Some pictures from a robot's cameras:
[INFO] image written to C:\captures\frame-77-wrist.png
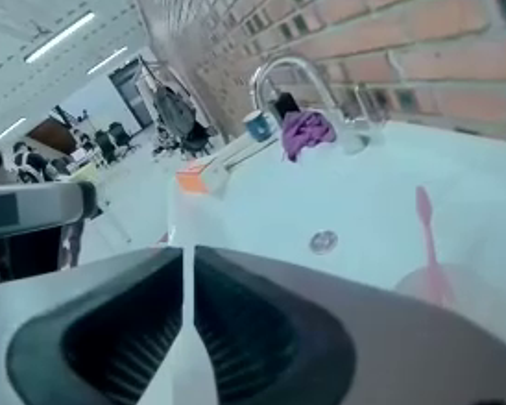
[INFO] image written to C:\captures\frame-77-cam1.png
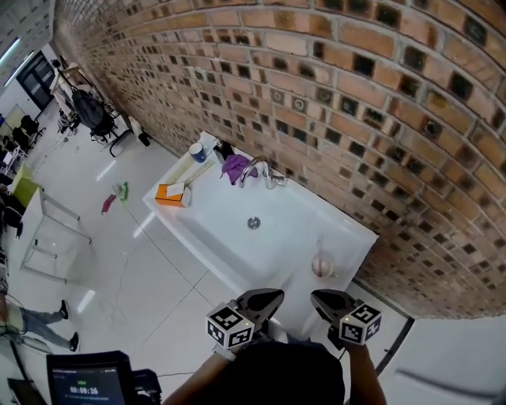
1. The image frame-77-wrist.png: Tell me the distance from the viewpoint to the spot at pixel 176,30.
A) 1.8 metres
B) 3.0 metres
A) 1.8 metres
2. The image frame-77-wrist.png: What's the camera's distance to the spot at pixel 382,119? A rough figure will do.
0.5 metres
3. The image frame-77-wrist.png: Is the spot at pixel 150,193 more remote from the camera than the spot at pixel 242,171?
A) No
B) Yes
B) Yes
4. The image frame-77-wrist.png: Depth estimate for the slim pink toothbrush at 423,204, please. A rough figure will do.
0.3 metres
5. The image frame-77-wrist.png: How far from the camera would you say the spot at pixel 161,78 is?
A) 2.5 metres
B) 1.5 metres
A) 2.5 metres
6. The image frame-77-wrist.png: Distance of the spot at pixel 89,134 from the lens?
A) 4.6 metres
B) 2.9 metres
A) 4.6 metres
